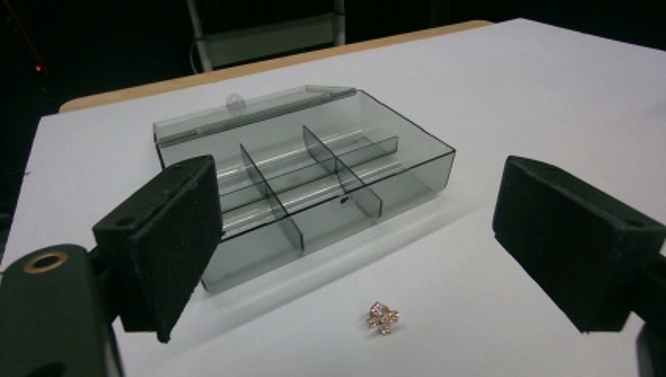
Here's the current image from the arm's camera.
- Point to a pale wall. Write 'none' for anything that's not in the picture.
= none
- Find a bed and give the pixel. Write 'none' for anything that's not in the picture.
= none
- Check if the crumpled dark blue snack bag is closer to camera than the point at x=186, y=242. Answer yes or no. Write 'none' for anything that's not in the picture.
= none
